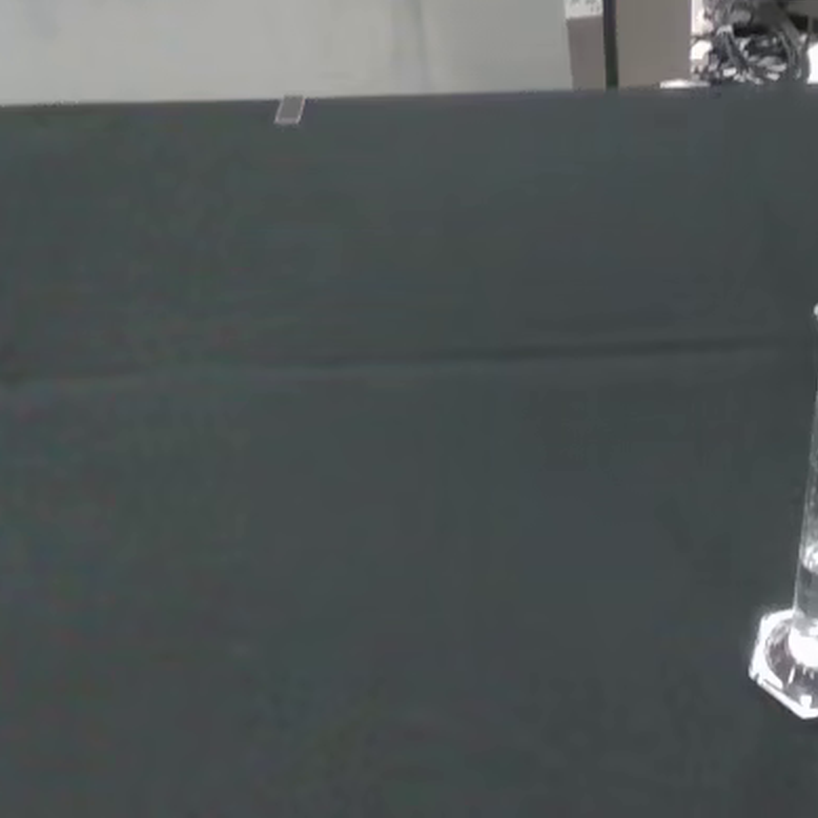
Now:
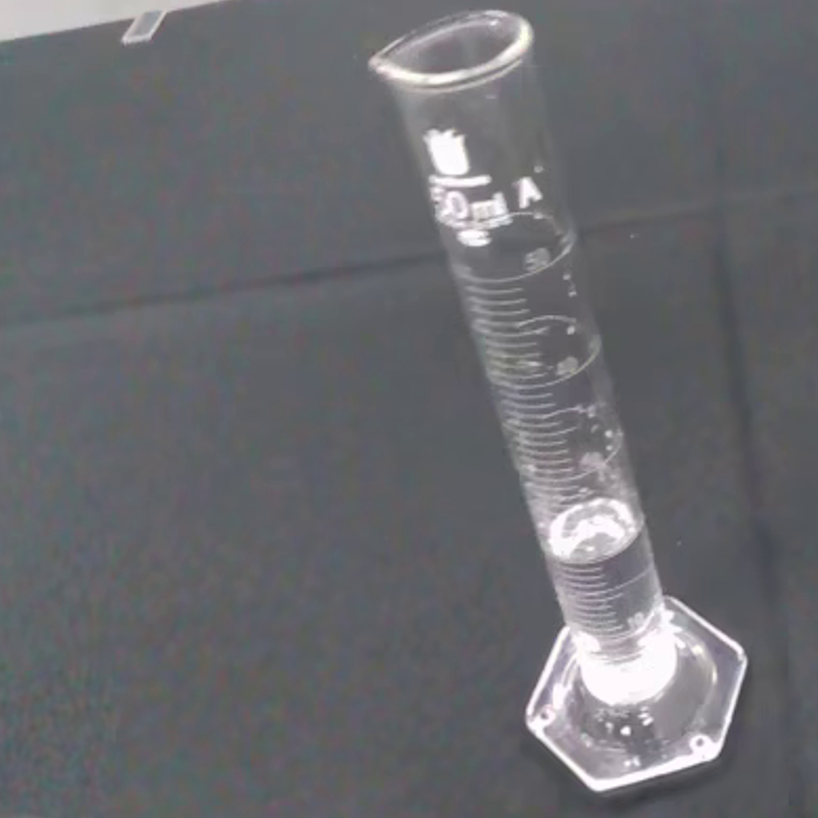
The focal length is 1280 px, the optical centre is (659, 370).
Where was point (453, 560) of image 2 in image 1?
[670, 570]
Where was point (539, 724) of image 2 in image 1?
[759, 676]
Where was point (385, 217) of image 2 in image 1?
[551, 312]
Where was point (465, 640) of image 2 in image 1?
[692, 623]
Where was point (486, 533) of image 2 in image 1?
[689, 554]
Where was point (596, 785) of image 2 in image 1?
[802, 715]
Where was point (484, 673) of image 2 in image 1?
[710, 645]
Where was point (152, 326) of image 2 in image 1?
[391, 380]
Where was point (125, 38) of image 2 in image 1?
[276, 119]
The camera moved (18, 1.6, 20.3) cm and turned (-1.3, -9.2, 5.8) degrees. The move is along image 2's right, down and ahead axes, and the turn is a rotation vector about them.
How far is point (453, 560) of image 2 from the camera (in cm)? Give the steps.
In image 1: (670, 570)
Lens distortion: small
Corrected for the turn = (670, 570) rotated by (1.3, 9.2, -5.8) degrees = (896, 531)
Parallax in x = 896 - 453 = 443 px
Pixels from centre = 896 - 659 = 237 px
Depth = (focal length × move right - pixels from centre × move ahead) / parallax = (1280 × 18 - 237 × 20.3) / 443 = (23040 - 4811.1) / 443 = 18228.9 / 443 = 41.1 cm
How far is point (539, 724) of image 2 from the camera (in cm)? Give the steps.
In image 1: (759, 676)
Lens distortion: small
Corrected for the turn = (759, 676) rotated by (1.3, 9.2, -5.8) degrees = (999, 631)
Parallax in x = 999 - 539 = 460 px
Pixels from centre = 999 - 659 = 340 px
Depth = (focal length × move right - pixels from centre × move ahead) / parallax = (1280 × 18 - 340 × 20.3) / 460 = (23040 - 6902) / 460 = 16138 / 460 = 35.1 cm
